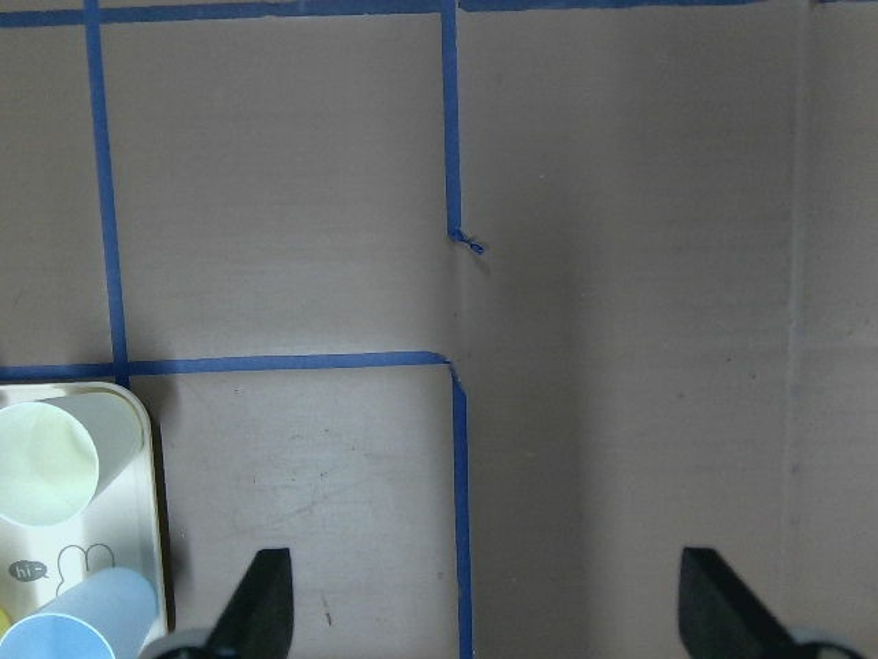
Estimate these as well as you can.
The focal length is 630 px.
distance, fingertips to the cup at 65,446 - 41 cm
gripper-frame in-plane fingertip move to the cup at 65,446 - 28 cm to the left, 6 cm down
